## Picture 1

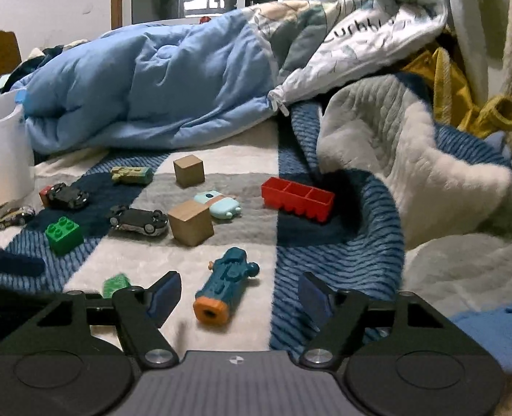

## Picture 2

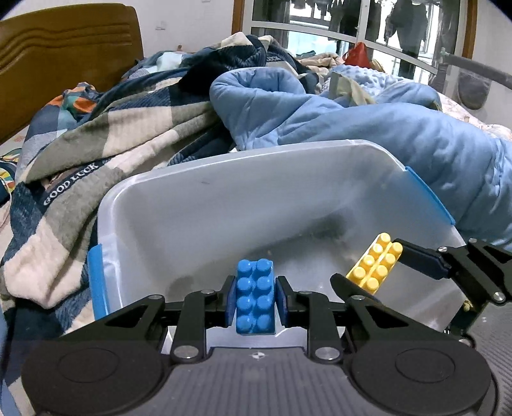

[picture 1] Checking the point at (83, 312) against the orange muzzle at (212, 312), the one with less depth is the point at (83, 312).
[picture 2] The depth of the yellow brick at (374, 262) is 0.151 m.
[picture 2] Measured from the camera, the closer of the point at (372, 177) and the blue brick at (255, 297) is the blue brick at (255, 297).
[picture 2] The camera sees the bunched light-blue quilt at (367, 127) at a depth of 0.253 m.
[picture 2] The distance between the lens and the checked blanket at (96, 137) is 0.351 m.
